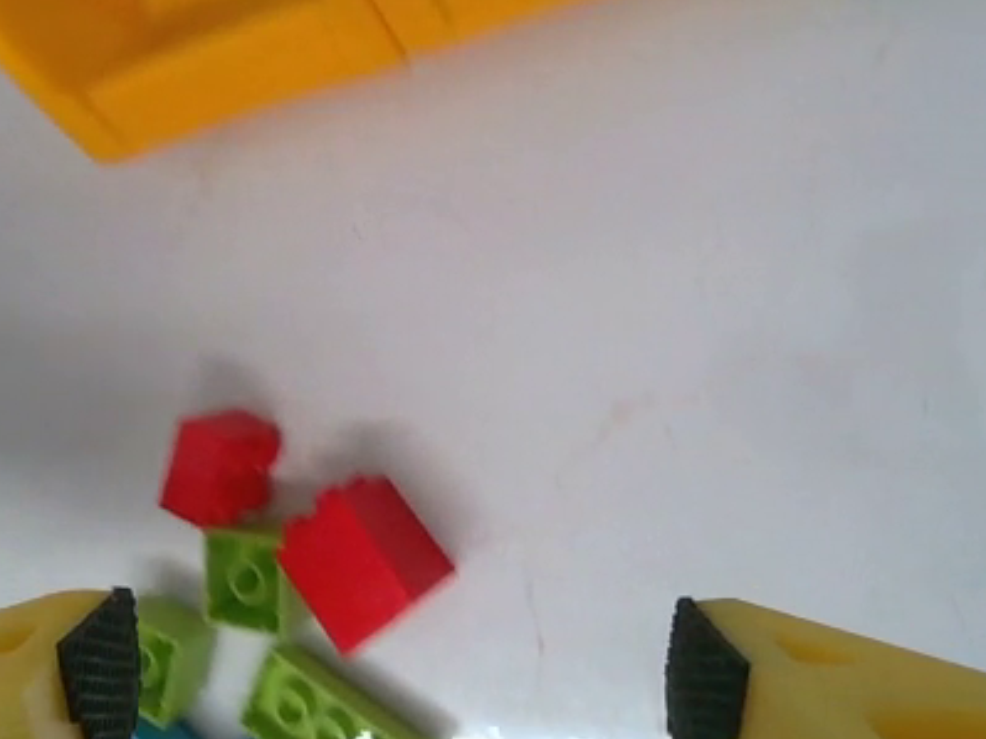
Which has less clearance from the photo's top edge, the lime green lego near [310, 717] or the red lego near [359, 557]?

the red lego

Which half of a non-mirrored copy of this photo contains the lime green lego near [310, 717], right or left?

left

